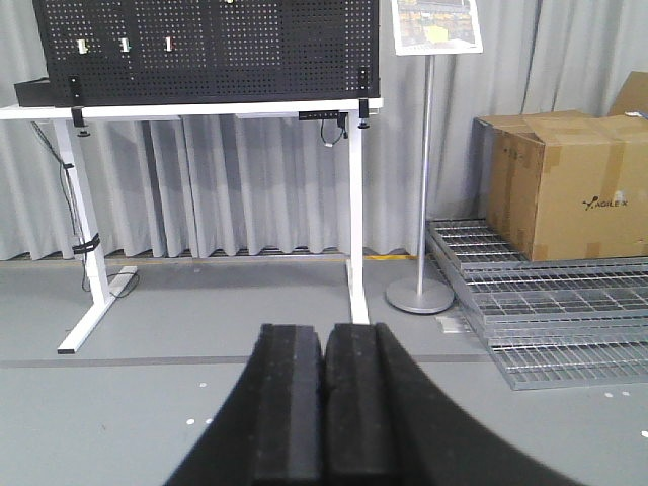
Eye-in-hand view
the spot at pixel <294, 111> depth - 151 cm
range to the spot at pixel <437, 61> - 224 cm
greater camera distance (the spot at pixel <564, 404>, the spot at pixel <234, 223>) - The spot at pixel <234, 223>
